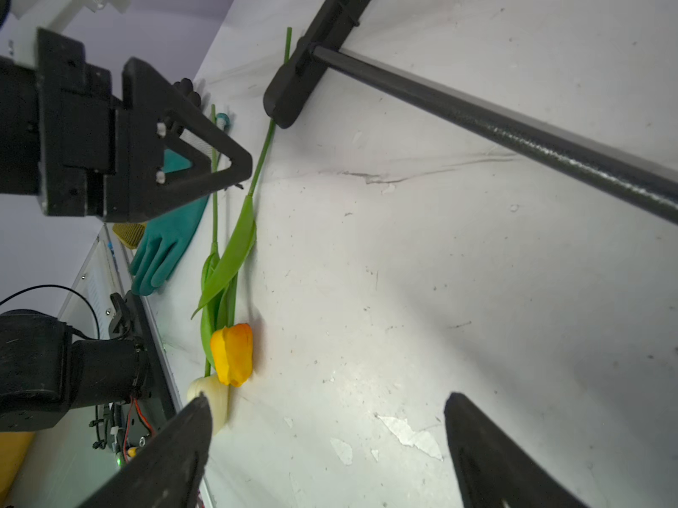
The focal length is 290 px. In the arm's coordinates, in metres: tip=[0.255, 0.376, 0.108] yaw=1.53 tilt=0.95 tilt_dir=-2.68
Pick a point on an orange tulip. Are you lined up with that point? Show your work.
Orange tulip: at (233, 352)
Spot straight below the gripper: (413, 387)
Error right in the picture ≈ -0.135 m
Error up in the picture ≈ 0.017 m
Picture right, in the arm's axes = (cos(yaw), sin(yaw)) = (cos(1.53), sin(1.53)) = (0.041, 0.999)
Picture up, in the arm's axes = (-sin(yaw), cos(yaw)) = (-0.999, 0.041)
Move = error right * picture right + error up * picture up = -0.135 * (0.041, 0.999) + 0.017 * (-0.999, 0.041) = (-0.023, -0.134) m
New position = tip + move = (0.255, 0.376) + (-0.023, -0.134) = (0.232, 0.242) m
Distance to move = sqrt((-0.023)^2 + (-0.134)^2) = 0.136 m
Lined up (within 0.02 m)? 0.136 >= 0.02, so no
